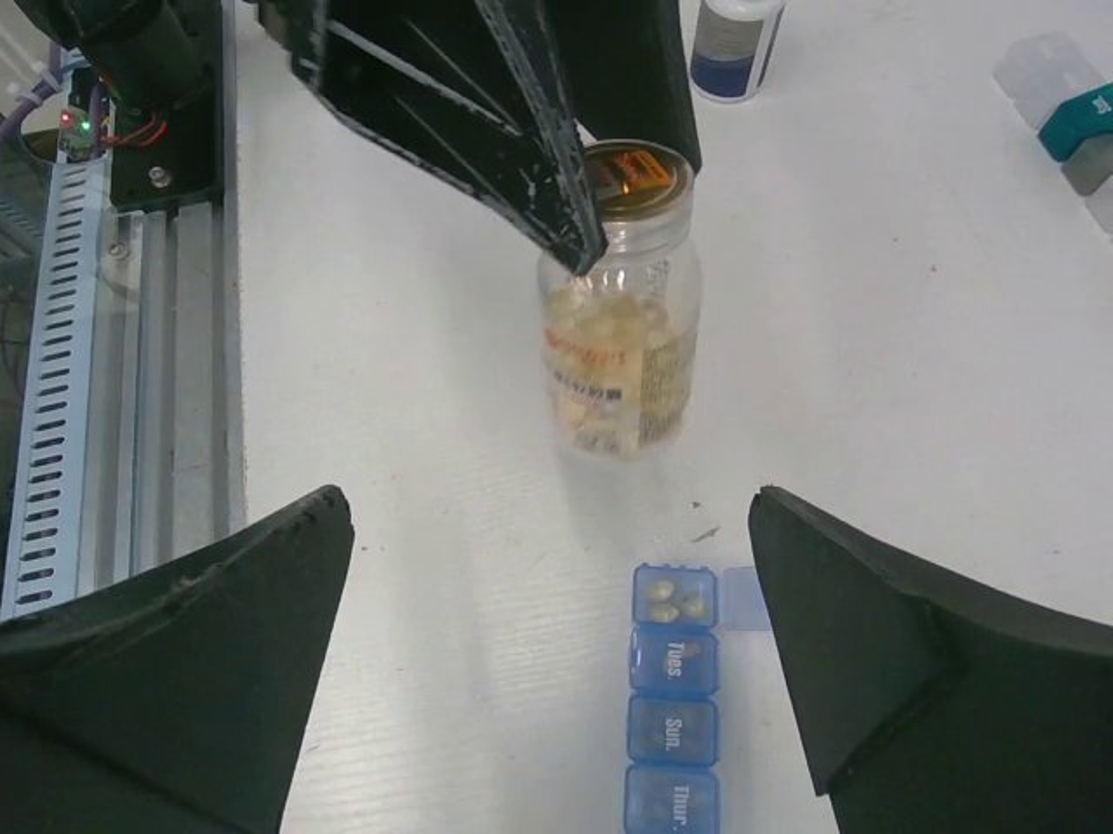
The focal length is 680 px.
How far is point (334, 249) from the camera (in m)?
0.418
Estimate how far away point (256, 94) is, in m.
0.472
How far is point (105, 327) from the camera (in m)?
0.409
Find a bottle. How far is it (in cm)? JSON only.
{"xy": [623, 320], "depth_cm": 18.5}
